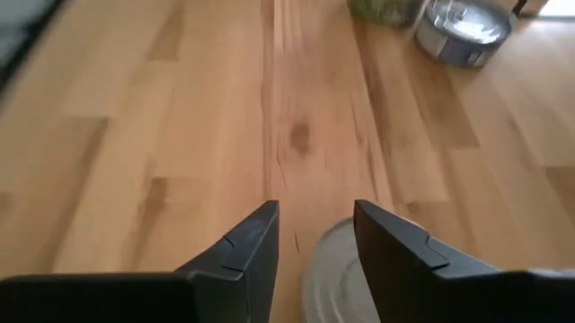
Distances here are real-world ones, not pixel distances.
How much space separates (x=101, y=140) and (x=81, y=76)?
0.261 feet

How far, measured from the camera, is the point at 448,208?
0.214m

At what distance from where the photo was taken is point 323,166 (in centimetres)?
22.7

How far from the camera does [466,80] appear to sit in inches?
11.36

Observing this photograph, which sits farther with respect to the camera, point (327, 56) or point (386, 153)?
point (327, 56)

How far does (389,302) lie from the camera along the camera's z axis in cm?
7.7

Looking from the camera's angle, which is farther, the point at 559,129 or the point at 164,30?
the point at 164,30

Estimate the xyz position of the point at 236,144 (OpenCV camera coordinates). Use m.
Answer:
(-0.045, -0.014, 0.232)

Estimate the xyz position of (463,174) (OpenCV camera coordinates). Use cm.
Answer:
(13.4, 0.9, 23.0)

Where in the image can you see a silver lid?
[334, 268]

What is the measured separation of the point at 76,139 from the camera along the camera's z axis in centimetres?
22.6

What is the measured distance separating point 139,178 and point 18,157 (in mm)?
93

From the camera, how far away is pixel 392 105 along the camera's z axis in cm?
26.4

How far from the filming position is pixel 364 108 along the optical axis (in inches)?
10.28

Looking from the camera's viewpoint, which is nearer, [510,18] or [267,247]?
[267,247]

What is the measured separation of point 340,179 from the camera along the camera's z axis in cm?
22.1

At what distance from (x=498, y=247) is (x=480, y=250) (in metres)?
0.014

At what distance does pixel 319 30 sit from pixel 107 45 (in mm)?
215
